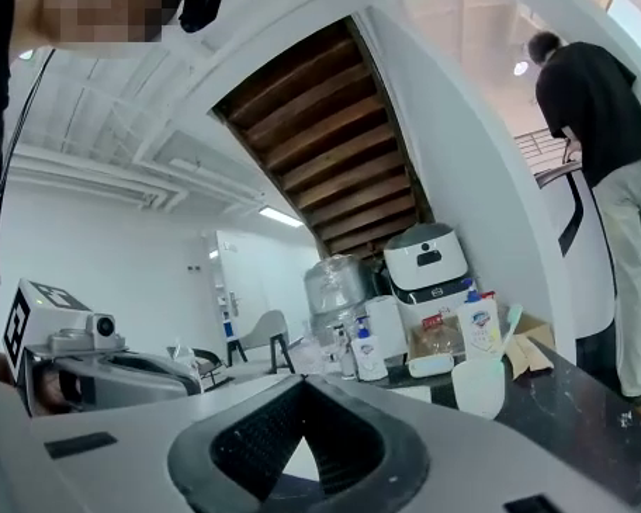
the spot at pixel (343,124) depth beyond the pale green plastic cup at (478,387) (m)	1.39
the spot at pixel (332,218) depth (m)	2.53
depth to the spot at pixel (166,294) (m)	1.91
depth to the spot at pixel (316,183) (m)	2.18
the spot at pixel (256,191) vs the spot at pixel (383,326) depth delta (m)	1.56
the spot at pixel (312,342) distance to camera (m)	0.61
